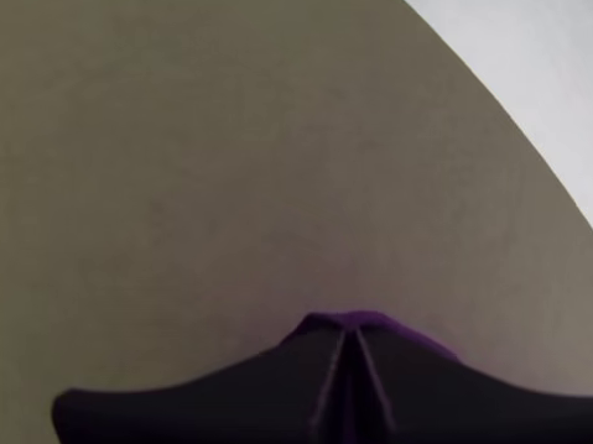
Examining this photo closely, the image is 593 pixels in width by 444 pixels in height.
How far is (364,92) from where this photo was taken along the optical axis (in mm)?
202

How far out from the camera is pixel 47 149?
14.9cm

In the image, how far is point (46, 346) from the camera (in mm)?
146

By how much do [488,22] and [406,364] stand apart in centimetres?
27.3

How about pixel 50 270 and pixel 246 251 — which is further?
pixel 246 251

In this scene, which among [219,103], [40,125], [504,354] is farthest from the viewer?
[504,354]

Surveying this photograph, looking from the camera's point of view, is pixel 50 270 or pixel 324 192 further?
pixel 324 192

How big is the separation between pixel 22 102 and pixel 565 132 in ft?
1.178

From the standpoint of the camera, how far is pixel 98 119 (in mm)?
158

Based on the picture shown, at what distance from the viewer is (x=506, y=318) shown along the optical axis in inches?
9.21

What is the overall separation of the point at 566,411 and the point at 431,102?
20.4 cm

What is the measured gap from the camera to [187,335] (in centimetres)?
16.8

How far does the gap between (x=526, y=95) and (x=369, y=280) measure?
0.205 m

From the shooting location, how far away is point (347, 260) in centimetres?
19.5

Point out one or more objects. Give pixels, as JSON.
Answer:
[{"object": "cloth", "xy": [354, 318]}]

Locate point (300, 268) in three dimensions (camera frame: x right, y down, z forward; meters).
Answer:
(0.001, 0.021, 0.187)

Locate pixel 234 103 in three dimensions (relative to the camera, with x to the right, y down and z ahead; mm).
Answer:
(-27, -51, 179)

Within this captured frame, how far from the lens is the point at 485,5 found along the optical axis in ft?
0.798
